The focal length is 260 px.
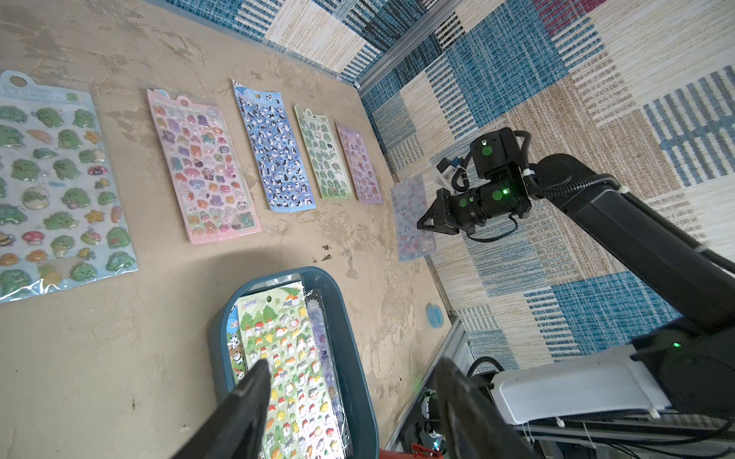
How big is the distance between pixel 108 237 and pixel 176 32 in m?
0.310

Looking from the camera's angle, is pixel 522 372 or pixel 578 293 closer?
pixel 522 372

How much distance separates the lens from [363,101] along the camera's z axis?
0.830 m

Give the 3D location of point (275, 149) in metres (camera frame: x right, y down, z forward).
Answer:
(-0.137, -0.117, 0.439)

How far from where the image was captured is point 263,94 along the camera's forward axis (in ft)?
1.512

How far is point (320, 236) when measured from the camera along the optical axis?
44.8 cm

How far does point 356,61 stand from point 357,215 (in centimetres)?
43.7

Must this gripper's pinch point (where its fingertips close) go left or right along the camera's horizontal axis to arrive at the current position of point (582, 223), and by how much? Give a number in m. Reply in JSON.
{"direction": "right", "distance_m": 0.314}

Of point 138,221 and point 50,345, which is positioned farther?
point 138,221

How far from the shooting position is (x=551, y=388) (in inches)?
14.37

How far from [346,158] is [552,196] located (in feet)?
1.295

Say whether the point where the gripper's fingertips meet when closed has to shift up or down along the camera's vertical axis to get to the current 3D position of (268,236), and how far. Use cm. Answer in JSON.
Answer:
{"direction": "up", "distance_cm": 3.2}

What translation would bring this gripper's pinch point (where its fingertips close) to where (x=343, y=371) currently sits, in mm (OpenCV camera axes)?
(-16, 138, 252)

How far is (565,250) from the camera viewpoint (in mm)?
585

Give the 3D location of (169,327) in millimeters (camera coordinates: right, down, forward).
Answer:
(-186, 98, 256)

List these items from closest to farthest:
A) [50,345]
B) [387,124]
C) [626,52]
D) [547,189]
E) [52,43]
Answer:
[50,345], [52,43], [547,189], [626,52], [387,124]

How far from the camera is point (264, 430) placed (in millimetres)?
72

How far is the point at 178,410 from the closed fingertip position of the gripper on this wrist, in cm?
24.9

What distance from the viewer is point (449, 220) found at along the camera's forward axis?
1.535 ft

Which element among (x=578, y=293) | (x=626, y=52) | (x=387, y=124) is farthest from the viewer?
(x=387, y=124)

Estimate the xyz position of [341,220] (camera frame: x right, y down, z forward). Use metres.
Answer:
(-0.028, -0.004, 0.507)

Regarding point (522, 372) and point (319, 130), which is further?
point (319, 130)

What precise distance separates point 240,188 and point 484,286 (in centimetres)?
65.0

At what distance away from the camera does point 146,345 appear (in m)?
0.240

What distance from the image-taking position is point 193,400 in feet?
0.823

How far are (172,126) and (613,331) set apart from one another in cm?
89.1

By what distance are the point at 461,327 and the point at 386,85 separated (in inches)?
27.80
